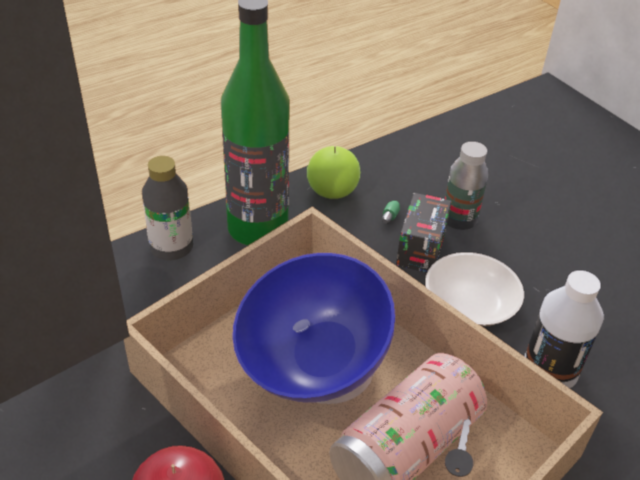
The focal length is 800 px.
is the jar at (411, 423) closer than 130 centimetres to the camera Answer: yep
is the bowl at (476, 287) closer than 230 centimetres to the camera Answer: yep
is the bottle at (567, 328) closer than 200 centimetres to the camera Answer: yep
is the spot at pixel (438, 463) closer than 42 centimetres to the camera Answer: nope
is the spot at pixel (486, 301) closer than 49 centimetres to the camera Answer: nope
